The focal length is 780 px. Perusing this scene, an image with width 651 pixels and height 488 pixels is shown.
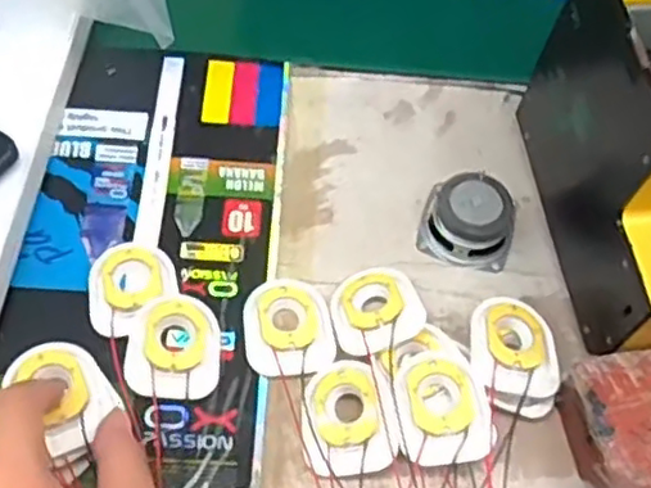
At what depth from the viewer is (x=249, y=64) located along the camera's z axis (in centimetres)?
53.5

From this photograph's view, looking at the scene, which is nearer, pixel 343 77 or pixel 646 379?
pixel 646 379

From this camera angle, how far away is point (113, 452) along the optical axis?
35.7cm

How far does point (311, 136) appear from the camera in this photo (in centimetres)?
51.1

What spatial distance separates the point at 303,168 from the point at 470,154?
0.111 metres

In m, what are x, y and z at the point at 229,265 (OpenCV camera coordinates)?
(-0.057, 0.013, 0.463)

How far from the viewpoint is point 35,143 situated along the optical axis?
0.464 metres

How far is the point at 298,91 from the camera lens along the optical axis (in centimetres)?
52.8

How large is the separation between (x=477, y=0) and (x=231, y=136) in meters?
0.263

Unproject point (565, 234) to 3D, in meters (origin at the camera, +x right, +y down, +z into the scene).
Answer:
(0.142, -0.006, 0.466)

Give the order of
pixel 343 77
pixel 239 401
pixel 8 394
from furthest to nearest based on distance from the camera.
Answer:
1. pixel 343 77
2. pixel 239 401
3. pixel 8 394

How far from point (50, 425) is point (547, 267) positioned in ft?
0.957

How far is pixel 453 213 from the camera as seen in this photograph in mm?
460

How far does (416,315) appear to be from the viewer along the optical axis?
1.401 ft

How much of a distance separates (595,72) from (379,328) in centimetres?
18.0

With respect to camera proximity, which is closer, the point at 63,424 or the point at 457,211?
the point at 63,424

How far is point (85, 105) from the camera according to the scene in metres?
0.514

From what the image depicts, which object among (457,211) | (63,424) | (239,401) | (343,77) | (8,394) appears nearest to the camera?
(8,394)

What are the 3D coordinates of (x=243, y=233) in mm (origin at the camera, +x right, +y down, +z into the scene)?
(-50, -7, 475)

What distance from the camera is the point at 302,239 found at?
47.7cm

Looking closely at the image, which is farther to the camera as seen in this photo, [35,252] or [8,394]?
[35,252]

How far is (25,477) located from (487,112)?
36.4 cm

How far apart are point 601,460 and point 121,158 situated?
0.327m
